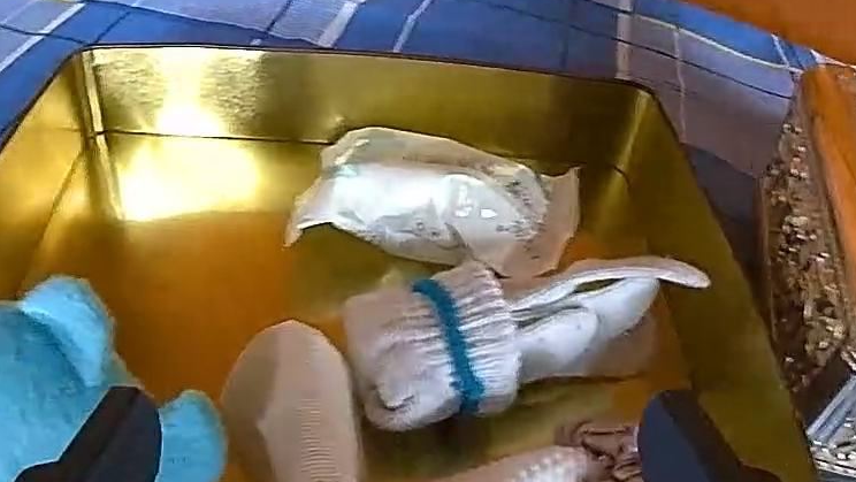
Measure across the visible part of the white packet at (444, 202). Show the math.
Actual size ≈ 10.5 cm
Opposite edges: (315, 180), (574, 225)
Apparent size = sqrt((574 - 315)^2 + (225 - 180)^2) = 263 px
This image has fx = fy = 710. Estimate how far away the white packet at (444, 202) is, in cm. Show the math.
Depth = focal length * actual size / apparent size = 710 * 10.5 / 263 = 28.3 cm
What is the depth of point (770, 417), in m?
0.197
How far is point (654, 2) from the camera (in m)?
0.516
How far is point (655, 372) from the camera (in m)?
0.259
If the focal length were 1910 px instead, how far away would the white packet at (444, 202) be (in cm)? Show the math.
Depth = focal length * actual size / apparent size = 1910 * 10.5 / 263 = 76.3 cm
